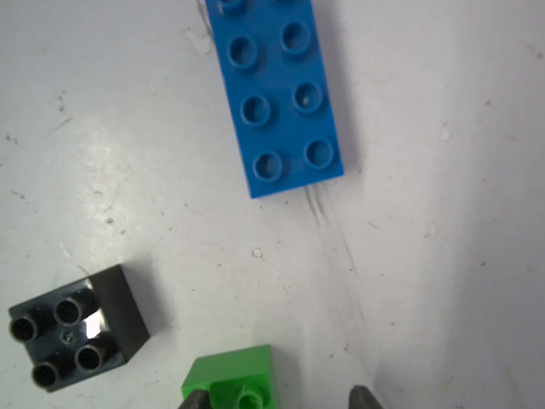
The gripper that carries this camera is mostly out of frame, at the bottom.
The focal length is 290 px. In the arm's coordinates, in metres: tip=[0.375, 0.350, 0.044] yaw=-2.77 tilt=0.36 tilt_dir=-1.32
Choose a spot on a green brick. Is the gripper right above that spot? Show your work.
Green brick: pixel (236, 371)
Going straight down, the gripper lands at: (277, 394)
Gap right in the picture: about -0.015 m
Gap up in the picture: about 0.006 m
Picture right, in the arm's axes = (cos(yaw), sin(yaw)) = (cos(-2.77), sin(-2.77)) = (-0.932, -0.363)
Picture up, in the arm's axes = (-sin(yaw), cos(yaw)) = (0.363, -0.932)
Move = gap right * picture right + gap up * picture up = -0.015 * (-0.932, -0.363) + 0.006 * (0.363, -0.932) = (0.016, 0.000) m
New position = tip + move = (0.375, 0.350) + (0.016, 0.000) = (0.391, 0.350) m
Distance to move = sqrt(0.016^2 + 0.000^2) = 0.016 m
Lined up (within 0.02 m)? 0.016 < 0.02, so yes
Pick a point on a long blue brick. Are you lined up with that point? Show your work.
Long blue brick: pixel (280, 93)
Going straight down, the gripper lands at: (277, 394)
Gap right in the picture: about -0.001 m
Gap up in the picture: about 0.095 m
Picture right, in the arm's axes = (cos(yaw), sin(yaw)) = (cos(-2.77), sin(-2.77)) = (-0.932, -0.363)
Picture up, in the arm's axes = (-sin(yaw), cos(yaw)) = (0.363, -0.932)
Move = gap right * picture right + gap up * picture up = -0.001 * (-0.932, -0.363) + 0.095 * (0.363, -0.932) = (0.035, -0.088) m
New position = tip + move = (0.375, 0.350) + (0.035, -0.088) = (0.410, 0.262) m
Distance to move = sqrt(0.035^2 + (-0.088)^2) = 0.095 m
Lined up (within 0.02 m)? 0.095 >= 0.02, so no
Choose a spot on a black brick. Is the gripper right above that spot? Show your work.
Black brick: pixel (76, 328)
Going straight down, the gripper lands at: (277, 394)
Gap right in the picture: about -0.070 m
Gap up in the picture: about 0.022 m
Picture right, in the arm's axes = (cos(yaw), sin(yaw)) = (cos(-2.77), sin(-2.77)) = (-0.932, -0.363)
Picture up, in the arm's axes = (-sin(yaw), cos(yaw)) = (0.363, -0.932)
Move = gap right * picture right + gap up * picture up = -0.070 * (-0.932, -0.363) + 0.022 * (0.363, -0.932) = (0.073, 0.005) m
New position = tip + move = (0.375, 0.350) + (0.073, 0.005) = (0.448, 0.355) m
Distance to move = sqrt(0.073^2 + 0.005^2) = 0.073 m
Lined up (within 0.02 m)? 0.073 >= 0.02, so no
